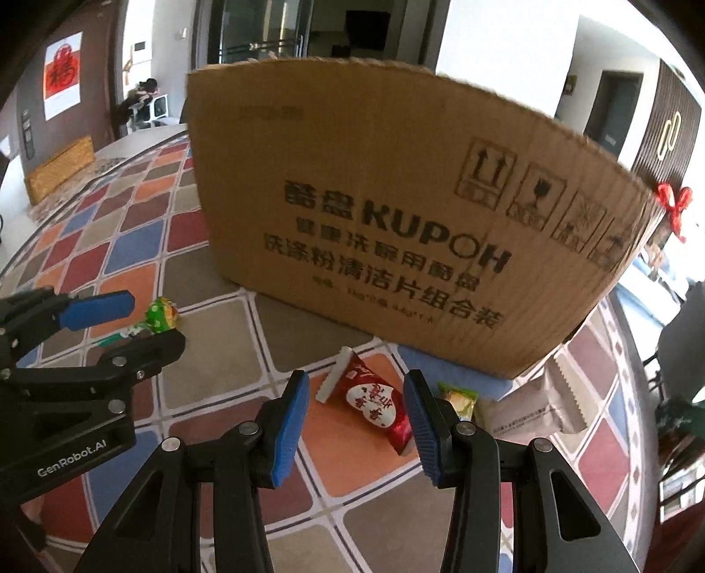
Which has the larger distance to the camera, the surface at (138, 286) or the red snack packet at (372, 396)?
surface at (138, 286)
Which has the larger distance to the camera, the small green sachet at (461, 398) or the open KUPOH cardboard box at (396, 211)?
small green sachet
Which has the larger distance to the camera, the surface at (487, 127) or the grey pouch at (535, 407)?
grey pouch at (535, 407)
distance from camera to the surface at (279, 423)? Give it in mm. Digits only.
80
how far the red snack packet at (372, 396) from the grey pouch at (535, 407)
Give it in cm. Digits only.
8.8
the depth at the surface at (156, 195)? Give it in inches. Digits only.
10.7
